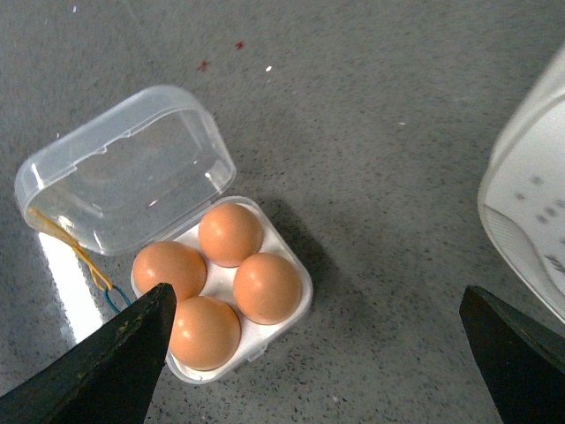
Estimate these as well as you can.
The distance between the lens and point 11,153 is 0.34 m.
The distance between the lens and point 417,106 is 0.30 m.
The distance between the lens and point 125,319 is 0.08 m.
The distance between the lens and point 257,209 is 0.23 m.
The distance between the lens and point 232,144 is 0.31 m.
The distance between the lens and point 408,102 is 0.30 m.
